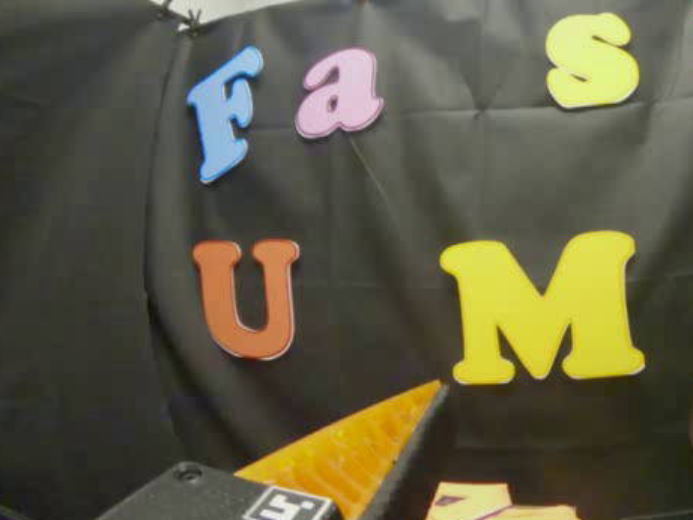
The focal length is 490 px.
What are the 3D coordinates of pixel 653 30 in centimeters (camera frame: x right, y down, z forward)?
(55.7, -52.2, 70.1)

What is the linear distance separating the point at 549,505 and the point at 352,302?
610 mm

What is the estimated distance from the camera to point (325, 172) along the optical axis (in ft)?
3.31

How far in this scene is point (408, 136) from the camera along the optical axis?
0.92 m

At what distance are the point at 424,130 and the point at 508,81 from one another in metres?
0.20

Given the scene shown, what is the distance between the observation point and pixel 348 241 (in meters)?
0.98

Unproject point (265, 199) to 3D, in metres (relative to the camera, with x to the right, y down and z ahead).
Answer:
(-0.189, -0.144, 1.075)

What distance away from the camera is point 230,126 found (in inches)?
44.58

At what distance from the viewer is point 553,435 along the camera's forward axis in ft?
2.60

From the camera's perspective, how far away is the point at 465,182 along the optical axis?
856 millimetres

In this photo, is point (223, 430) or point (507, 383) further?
point (223, 430)

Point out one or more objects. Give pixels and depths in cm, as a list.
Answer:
- black cloth wall (537, 179): 79.5 cm

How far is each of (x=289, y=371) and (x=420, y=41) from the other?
0.85 metres

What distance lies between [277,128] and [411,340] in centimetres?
59.7

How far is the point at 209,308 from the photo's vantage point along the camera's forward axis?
1150 millimetres

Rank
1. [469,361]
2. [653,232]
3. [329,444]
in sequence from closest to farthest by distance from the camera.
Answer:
[329,444]
[653,232]
[469,361]

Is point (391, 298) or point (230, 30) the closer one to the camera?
point (391, 298)

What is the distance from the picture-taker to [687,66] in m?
0.66
